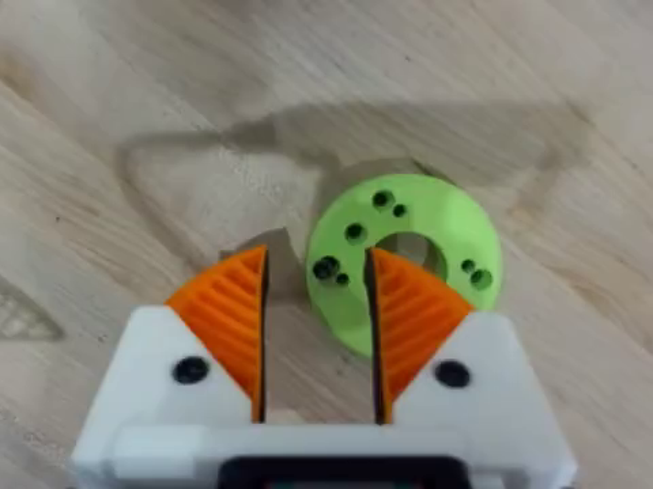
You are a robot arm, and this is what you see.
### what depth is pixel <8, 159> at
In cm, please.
The camera is 23.0 centimetres from pixel <8, 159>.

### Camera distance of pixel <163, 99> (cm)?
The depth is 22.8 centimetres.

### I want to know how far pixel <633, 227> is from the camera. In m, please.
Close to 0.245 metres.

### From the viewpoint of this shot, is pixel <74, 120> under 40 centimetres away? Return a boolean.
true

